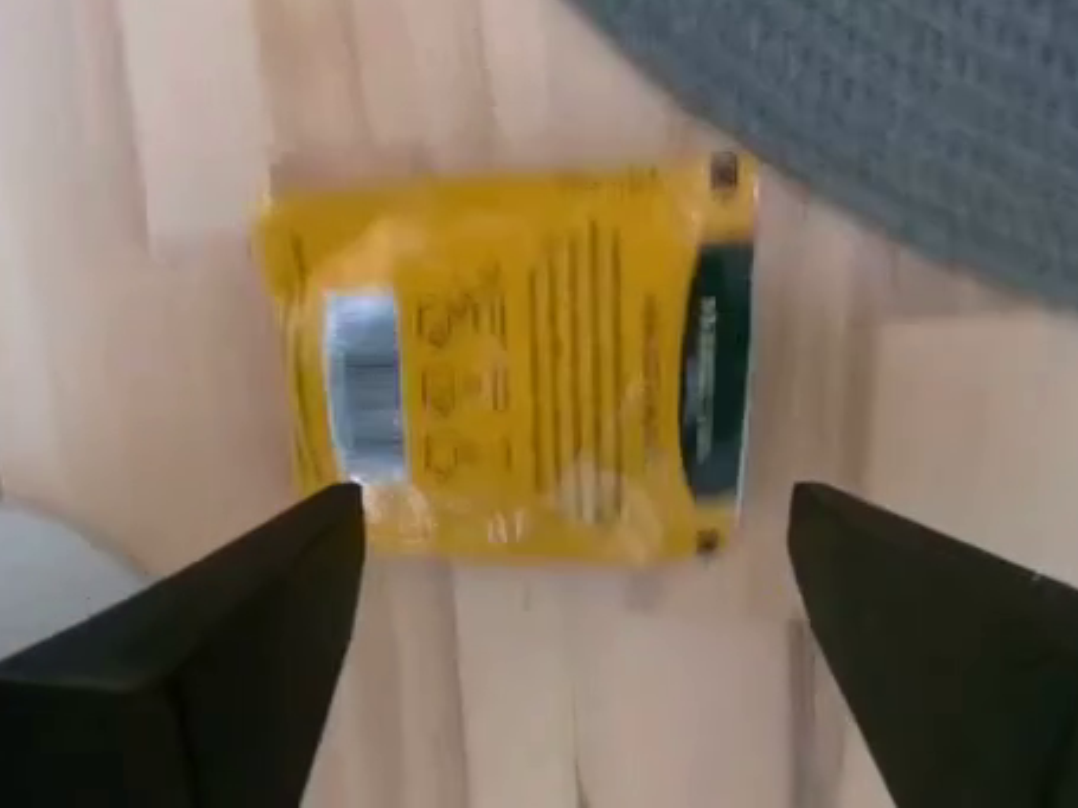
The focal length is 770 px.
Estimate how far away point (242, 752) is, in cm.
7.0
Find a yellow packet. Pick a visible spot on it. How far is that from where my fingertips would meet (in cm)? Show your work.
Where the fingertips would meet: pixel (584, 522), depth ≈ 11.0 cm
Yellow packet: pixel (512, 354), depth ≈ 11.5 cm
Forward = object depth - fingertip depth = 11.5 - 11.0 = 0.5 cm
Right of the fingertips ≈ -1.0 cm
Down from the fingertips ≈ -2.4 cm
Distance = √(forward² + right² + down²) = √(0.5² + (-1.0)² + (-2.4)²) = 2.6 cm
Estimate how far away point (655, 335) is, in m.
0.11
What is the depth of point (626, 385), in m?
0.11
